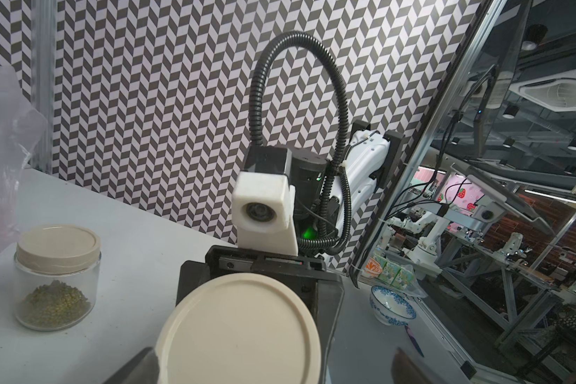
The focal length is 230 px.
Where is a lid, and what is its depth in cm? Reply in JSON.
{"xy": [238, 348], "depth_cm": 11.8}
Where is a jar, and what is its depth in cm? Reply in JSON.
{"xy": [58, 256], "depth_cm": 27.2}
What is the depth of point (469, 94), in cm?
56.3
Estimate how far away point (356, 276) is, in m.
0.76
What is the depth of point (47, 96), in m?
0.65
